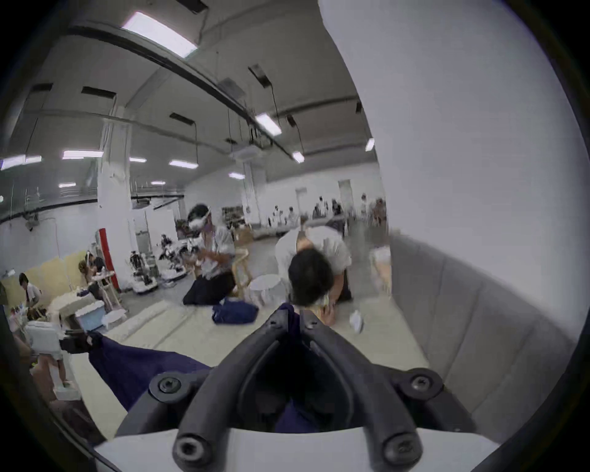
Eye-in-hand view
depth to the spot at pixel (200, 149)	7.30 m.
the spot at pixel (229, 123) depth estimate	6.12 m.
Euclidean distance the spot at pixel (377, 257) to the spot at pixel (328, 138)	8.49 m.
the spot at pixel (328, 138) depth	8.84 m.
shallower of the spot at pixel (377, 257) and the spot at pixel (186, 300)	The spot at pixel (186, 300).
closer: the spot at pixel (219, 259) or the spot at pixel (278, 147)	The spot at pixel (219, 259).
